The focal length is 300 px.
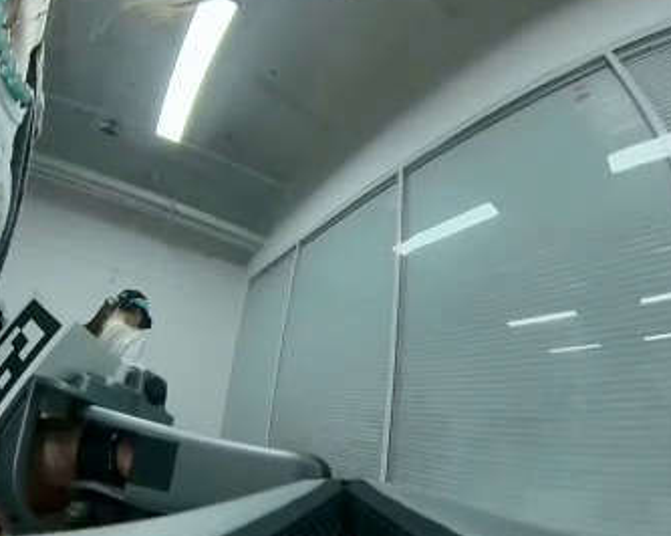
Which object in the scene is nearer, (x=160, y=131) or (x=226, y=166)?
(x=160, y=131)

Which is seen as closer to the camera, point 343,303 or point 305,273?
point 343,303

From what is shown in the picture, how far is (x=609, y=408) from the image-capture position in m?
0.554

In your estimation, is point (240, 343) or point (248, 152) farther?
point (248, 152)

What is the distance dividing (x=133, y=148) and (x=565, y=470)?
413.4 centimetres

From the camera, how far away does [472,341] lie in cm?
97.8

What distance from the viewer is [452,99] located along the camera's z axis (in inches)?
61.12

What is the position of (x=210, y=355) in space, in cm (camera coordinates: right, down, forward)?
(-128.9, 86.4, 289.6)

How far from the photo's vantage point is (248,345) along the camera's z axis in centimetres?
270.9

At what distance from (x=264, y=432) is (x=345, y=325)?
1059 millimetres

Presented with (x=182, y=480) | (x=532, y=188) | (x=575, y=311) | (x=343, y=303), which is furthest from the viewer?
(x=343, y=303)

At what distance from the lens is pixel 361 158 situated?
2.160 metres

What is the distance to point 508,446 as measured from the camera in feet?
2.369

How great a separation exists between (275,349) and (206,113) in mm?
2452

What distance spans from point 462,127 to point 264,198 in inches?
106.34

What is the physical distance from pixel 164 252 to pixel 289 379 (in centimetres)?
211.1

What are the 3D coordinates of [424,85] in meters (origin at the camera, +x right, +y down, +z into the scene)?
(0.555, -1.196, 1.844)

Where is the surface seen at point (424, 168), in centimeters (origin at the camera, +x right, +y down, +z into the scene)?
(45.9, -53.3, 156.7)

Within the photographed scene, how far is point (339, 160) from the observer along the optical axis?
96.79 inches

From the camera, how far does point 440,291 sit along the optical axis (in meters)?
1.184

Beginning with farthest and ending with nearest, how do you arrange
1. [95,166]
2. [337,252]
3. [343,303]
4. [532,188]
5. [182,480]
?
[95,166] → [337,252] → [343,303] → [532,188] → [182,480]

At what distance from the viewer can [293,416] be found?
66.61 inches

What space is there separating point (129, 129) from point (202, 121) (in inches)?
29.54
